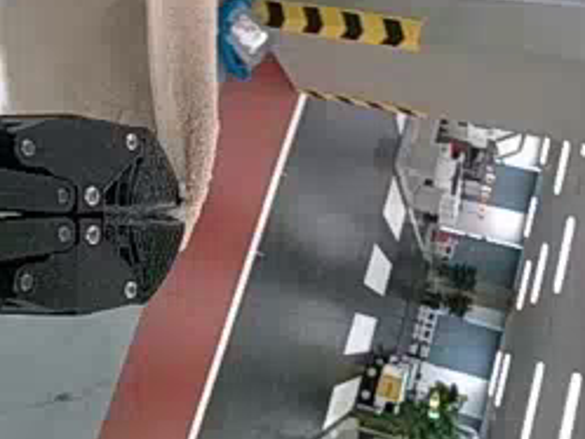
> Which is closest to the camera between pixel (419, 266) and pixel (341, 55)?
pixel (341, 55)
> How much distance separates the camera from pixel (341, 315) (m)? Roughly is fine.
5.8 m
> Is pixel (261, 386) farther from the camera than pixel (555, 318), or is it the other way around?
pixel (555, 318)
